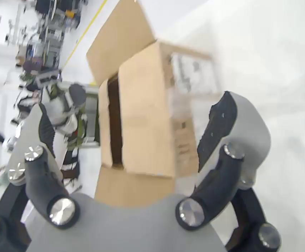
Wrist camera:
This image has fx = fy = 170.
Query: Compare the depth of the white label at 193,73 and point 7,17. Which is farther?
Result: Point 7,17.
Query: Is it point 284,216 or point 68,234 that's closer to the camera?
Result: Point 68,234.
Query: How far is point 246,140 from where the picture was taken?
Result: 8.1 cm.
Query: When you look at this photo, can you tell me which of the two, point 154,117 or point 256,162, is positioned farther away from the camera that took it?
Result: Point 154,117.
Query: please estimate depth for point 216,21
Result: 36.8 cm.
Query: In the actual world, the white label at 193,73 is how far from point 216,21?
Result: 15.8 cm.
